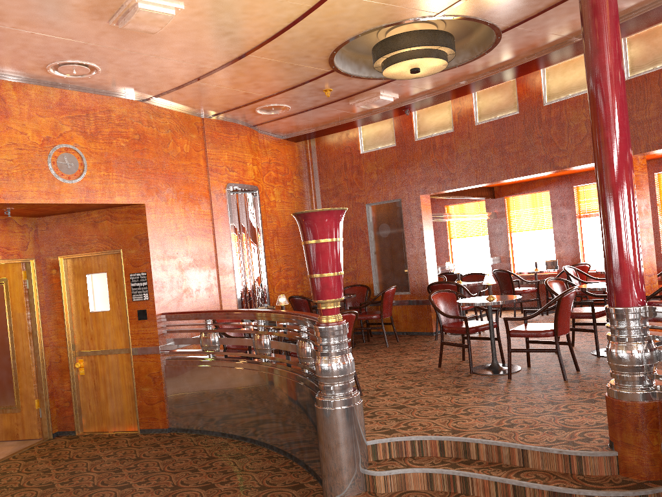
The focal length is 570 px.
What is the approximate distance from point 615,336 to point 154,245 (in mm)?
4570

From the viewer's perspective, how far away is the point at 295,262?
885 centimetres

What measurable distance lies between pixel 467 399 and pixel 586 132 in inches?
139

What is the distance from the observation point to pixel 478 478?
3.57 m

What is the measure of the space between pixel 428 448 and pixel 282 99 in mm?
4439

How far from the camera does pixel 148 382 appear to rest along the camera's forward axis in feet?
20.2

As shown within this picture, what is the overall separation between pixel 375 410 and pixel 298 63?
11.0 feet

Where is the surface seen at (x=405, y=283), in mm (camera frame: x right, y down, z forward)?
(1119, 412, 8668)

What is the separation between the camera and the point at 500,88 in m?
7.36

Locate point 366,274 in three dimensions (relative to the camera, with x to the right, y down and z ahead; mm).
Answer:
(566, 277, 9040)

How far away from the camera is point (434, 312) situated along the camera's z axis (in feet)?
27.6

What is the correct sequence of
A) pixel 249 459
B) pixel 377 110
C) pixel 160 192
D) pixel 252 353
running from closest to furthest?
pixel 249 459 < pixel 252 353 < pixel 160 192 < pixel 377 110

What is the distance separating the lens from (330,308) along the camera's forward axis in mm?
3839

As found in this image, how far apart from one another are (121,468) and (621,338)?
13.9 feet

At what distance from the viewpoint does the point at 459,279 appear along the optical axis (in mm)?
8386

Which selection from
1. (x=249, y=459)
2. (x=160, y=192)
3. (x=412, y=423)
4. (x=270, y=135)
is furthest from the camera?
(x=270, y=135)

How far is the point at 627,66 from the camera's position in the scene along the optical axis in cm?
604

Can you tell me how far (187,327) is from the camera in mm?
6529

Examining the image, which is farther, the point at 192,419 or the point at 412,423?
the point at 192,419

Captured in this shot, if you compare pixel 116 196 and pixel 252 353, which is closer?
pixel 252 353

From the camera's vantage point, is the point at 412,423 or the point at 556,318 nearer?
the point at 412,423

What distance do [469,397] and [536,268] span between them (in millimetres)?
5337

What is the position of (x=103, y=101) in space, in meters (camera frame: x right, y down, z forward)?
(-2.31, -1.58, 5.83)
